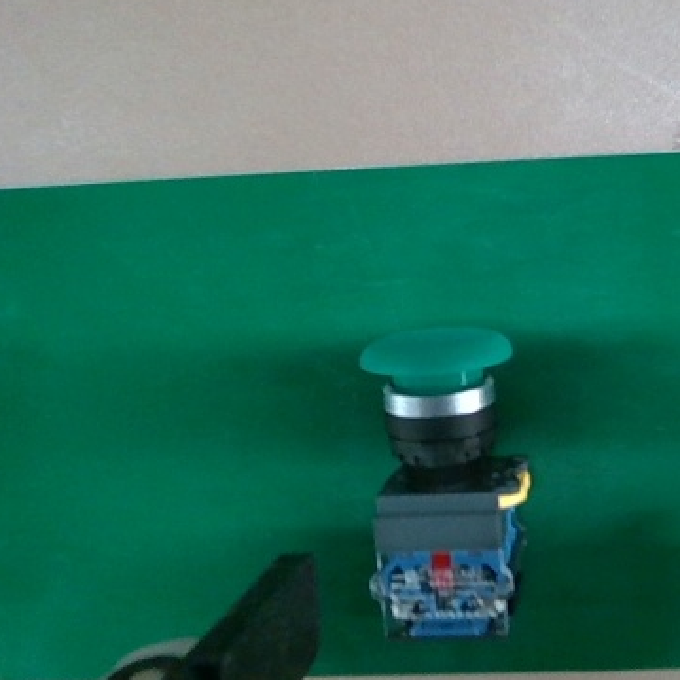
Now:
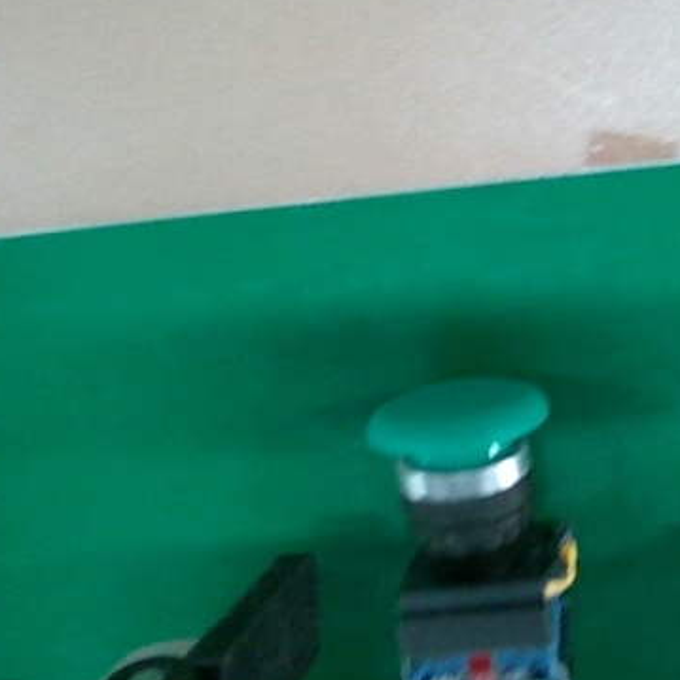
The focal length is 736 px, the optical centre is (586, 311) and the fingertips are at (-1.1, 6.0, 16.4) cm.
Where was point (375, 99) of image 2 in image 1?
[491, 87]
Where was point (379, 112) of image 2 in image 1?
[493, 99]
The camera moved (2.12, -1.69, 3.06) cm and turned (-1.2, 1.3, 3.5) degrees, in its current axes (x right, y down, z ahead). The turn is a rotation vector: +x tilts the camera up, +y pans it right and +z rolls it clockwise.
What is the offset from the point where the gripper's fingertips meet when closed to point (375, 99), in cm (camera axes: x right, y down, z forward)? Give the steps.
In image 1: (491, 87)
Lens distortion: small
With the camera's turn undone = (491, 87) rotated by (1.2, -1.3, -3.5) degrees = (459, 76)
Parallax in x = 459 - 375 = 84 px
Pixels from centre = 459 - 586 = -127 px
Depth = (focal length · move right - pixels from centre · move ahead) / parallax = (736 · 2.12 - (-127) · 3.06) / 84 = (1560.32 - (-388.62)) / 84 = 1948.94 / 84 = 23.2 cm
Right of the camera = (x - centre x) · depth / focal length = (375 - 586) · 23.2 / 736 = -6.7 cm
Down from the camera = (y - centre y) · depth / focal length = (99 - 311) · 23.2 / 736 = -6.7 cm
Offset = (right, down, depth) - fingertips = (-6.7, -6.7, 23.2) - (-1.1, 6.0, 16.4) = (-5.6, -12.7, 6.8) cm
Is that point where the fingertips would close? no
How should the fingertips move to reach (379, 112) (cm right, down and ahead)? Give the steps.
In image 1: (493, 99)
Lens distortion: small
With the camera's turn undone = (493, 99) rotated by (1.2, -1.3, -3.5) degrees = (462, 88)
Parallax in x = 462 - 379 = 83 px
Pixels from centre = 462 - 586 = -124 px
Depth = (focal length · move right - pixels from centre · move ahead) / parallax = (736 · 2.12 - (-124) · 3.06) / 83 = (1560.32 - (-379.44)) / 83 = 1939.76 / 83 = 23.4 cm
Right of the camera = (x - centre x) · depth / focal length = (379 - 586) · 23.4 / 736 = -6.6 cm
Down from the camera = (y - centre y) · depth / focal length = (112 - 311) · 23.4 / 736 = -6.3 cm
Offset = (right, down, depth) - fingertips = (-6.6, -6.3, 23.4) - (-1.1, 6.0, 16.4) = (-5.5, -12.3, 7.0) cm
Is that point where the fingertips would close? no
